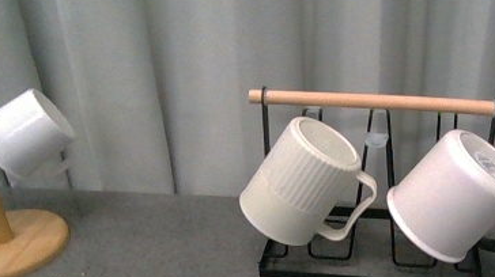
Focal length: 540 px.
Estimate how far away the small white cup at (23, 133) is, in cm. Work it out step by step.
Real span ≈ 6.7 cm
Edges: (6, 104), (42, 165)
Span in the image = √((42 − 6)² + (165 − 104)²) = 71 px
Distance from the camera = focal length × real span ÷ span in the image = 540 × 6.7 ÷ 71 = 51.0 cm
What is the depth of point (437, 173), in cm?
46.1
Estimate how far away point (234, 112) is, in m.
0.640
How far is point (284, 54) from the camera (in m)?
0.608
